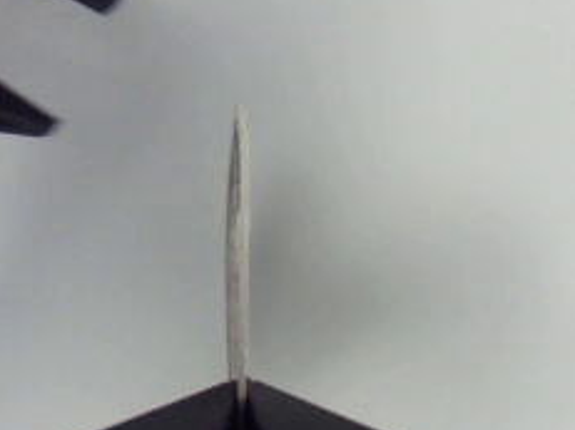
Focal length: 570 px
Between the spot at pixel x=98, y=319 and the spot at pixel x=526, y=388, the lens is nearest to the spot at pixel x=526, y=388.
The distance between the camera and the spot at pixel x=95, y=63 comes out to 26.2cm.
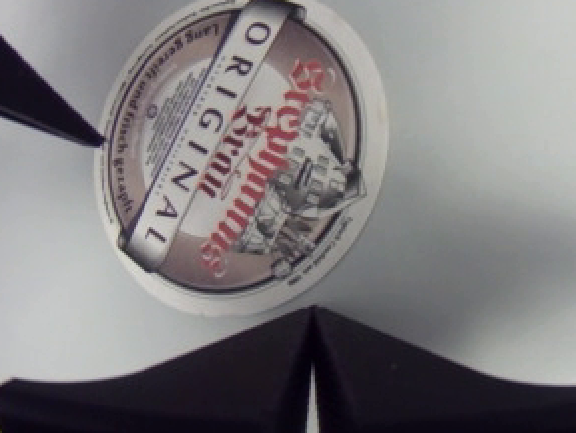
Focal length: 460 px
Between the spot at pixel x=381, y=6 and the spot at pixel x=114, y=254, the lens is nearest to the spot at pixel x=381, y=6.
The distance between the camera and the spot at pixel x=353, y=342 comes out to 9.6cm.
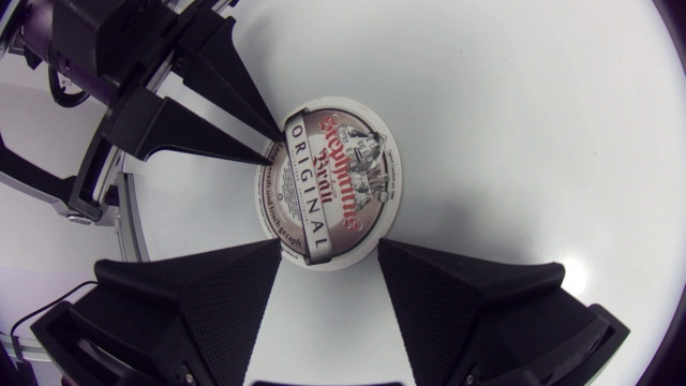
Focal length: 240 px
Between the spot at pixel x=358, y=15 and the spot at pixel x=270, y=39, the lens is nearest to the spot at pixel x=358, y=15.
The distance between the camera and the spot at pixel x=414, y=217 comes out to 11.0cm.
